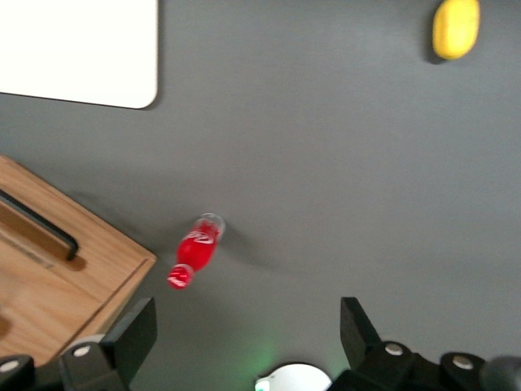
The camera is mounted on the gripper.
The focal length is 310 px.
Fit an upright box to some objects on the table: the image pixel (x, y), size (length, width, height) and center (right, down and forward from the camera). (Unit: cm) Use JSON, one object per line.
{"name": "red coca-cola bottle", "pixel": [196, 249], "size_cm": [5.1, 3.8, 18.5], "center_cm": [-9.4, 7.5, 49.4]}

